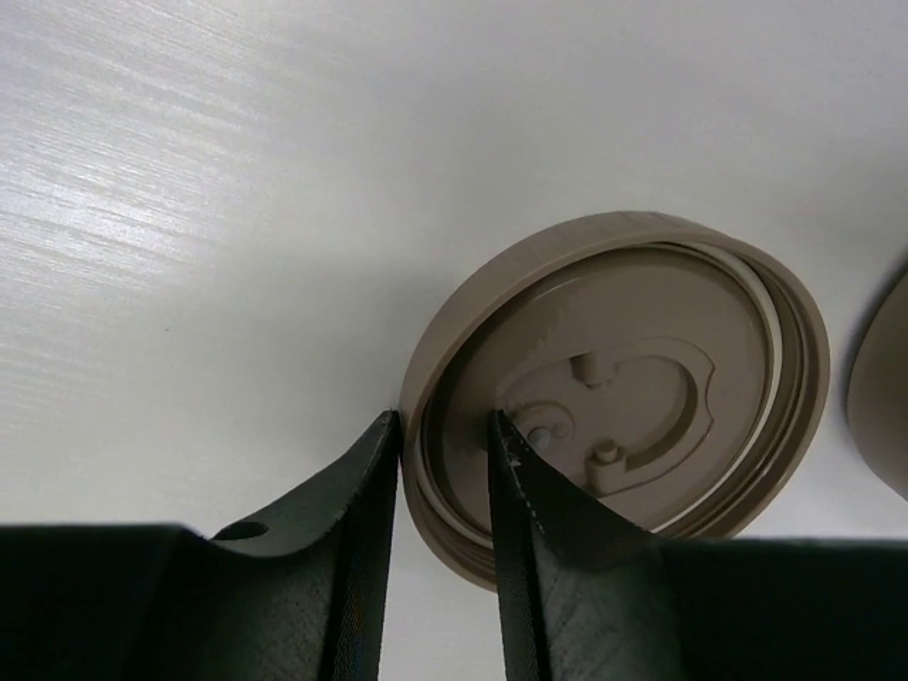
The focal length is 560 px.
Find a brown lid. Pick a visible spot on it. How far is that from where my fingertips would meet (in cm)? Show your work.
Where the fingertips would meet: pixel (439, 420), depth ≈ 14.9 cm
Brown lid: pixel (654, 353), depth ≈ 14.3 cm
Forward = object depth - fingertip depth = 14.3 - 14.9 = -0.6 cm
Right of the fingertips ≈ 5.6 cm
Down from the fingertips ≈ -1.8 cm
Straight-line distance = √(forward² + right² + down²) = √((-0.6)² + 5.6² + (-1.8)²) = 5.9 cm
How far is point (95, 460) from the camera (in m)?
0.137
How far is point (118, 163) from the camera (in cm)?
10.8
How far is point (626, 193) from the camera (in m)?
0.130
